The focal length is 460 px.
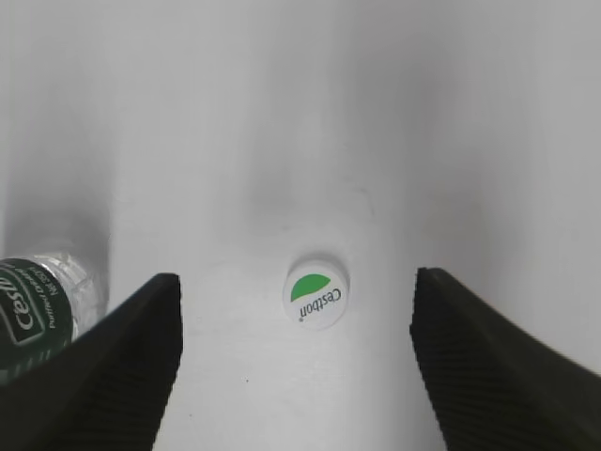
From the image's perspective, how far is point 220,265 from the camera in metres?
0.220

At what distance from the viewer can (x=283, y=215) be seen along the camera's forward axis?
0.216 m

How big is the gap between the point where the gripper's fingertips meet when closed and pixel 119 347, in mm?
49

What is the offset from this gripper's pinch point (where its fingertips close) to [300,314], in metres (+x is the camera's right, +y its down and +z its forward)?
(0.000, 0.021, 0.082)

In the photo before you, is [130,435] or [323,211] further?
[323,211]

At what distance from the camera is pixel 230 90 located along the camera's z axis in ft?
0.709

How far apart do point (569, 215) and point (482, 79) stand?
72 mm

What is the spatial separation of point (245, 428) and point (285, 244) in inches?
3.55

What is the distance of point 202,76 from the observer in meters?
0.217

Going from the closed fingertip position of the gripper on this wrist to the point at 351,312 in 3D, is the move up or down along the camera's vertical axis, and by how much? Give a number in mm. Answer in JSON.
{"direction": "down", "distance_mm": 23}

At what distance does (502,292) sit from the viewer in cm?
20.9

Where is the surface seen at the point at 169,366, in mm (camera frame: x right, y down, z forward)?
(-32, 38, 110)

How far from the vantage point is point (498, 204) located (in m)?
0.208

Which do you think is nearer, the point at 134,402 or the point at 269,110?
the point at 134,402

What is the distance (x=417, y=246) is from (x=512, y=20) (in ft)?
0.354

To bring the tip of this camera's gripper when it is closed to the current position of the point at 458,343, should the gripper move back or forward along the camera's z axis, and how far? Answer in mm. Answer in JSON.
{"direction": "back", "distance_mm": 28}

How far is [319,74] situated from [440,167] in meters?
0.070

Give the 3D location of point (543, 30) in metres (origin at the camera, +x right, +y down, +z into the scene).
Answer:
(0.105, -0.078, 0.203)

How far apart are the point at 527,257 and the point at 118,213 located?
0.625 ft

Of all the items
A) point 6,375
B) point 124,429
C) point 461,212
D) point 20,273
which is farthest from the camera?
point 461,212

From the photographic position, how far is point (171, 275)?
113 millimetres

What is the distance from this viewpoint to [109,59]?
0.723 feet

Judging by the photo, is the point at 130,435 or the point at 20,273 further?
the point at 20,273

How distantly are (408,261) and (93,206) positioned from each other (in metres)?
0.152

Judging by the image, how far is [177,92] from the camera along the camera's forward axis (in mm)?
218

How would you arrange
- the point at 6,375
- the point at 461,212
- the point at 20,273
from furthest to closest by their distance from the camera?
1. the point at 461,212
2. the point at 20,273
3. the point at 6,375

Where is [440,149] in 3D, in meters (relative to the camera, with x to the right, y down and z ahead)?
(0.063, -0.027, 0.209)
